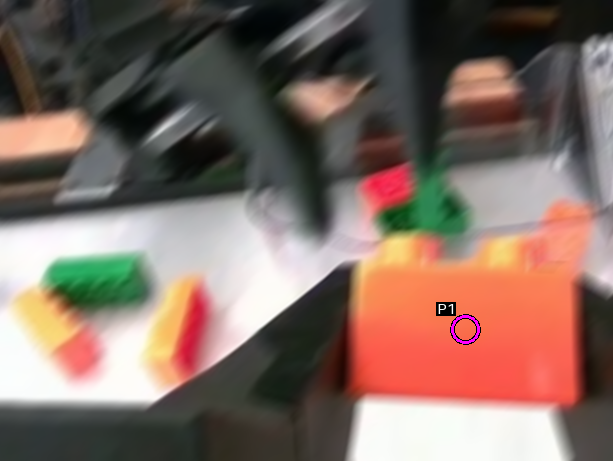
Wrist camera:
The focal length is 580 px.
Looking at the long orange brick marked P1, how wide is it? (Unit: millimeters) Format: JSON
{"result_mm": 19}
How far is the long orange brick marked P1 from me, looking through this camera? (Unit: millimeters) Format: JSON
{"result_mm": 80}
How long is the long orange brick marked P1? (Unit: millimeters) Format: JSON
{"result_mm": 32}
